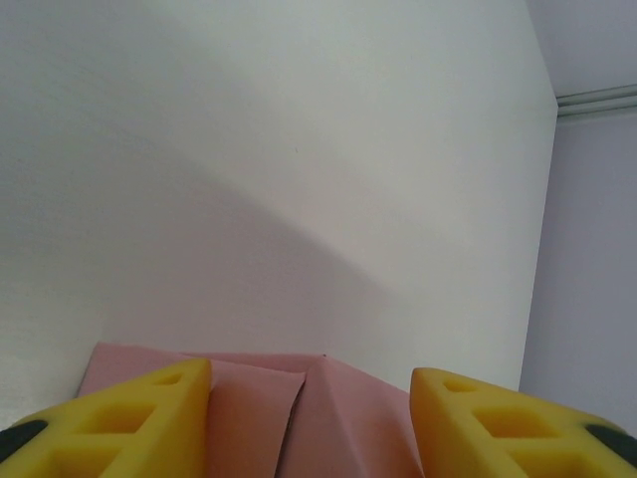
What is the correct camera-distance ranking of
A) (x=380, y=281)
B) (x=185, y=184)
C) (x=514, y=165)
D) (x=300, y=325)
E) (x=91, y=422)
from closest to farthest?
1. (x=91, y=422)
2. (x=185, y=184)
3. (x=300, y=325)
4. (x=380, y=281)
5. (x=514, y=165)

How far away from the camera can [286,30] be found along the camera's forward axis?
200 millimetres

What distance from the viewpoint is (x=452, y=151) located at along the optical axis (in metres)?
0.363

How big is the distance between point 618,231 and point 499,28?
40.6 cm

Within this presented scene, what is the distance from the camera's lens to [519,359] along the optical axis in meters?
0.615

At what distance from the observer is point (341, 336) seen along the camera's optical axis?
25.4 centimetres

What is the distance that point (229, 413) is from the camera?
0.093 meters

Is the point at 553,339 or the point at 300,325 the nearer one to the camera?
the point at 300,325

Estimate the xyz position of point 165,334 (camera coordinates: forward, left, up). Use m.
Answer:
(0.161, 0.062, -0.039)

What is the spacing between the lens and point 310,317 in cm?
22.9

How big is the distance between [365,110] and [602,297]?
57.1 cm

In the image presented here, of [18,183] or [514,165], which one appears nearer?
[18,183]

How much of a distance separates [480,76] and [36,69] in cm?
39.8

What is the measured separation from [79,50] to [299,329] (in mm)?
164

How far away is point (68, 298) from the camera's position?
13.4 cm

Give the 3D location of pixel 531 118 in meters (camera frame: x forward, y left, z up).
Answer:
(0.563, -0.316, 0.176)

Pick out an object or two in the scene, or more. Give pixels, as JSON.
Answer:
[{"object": "pink paper box", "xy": [300, 419]}]

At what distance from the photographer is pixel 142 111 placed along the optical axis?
149 millimetres
